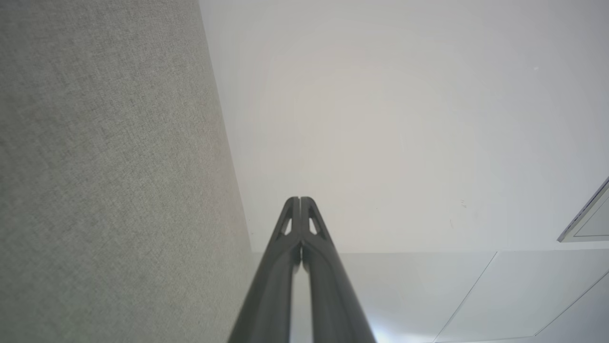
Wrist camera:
In terms of distance from the camera, does pixel (79, 297) exceed pixel (145, 287)? Yes or no?

no

how far apart pixel (174, 282) and pixel (92, 175)
I need it in metres. A rough figure will do.

approx. 0.12 meters

Between pixel (99, 113) and pixel (79, 297), how far is it? I need it in metres. A rough figure will do.

approx. 0.10 meters

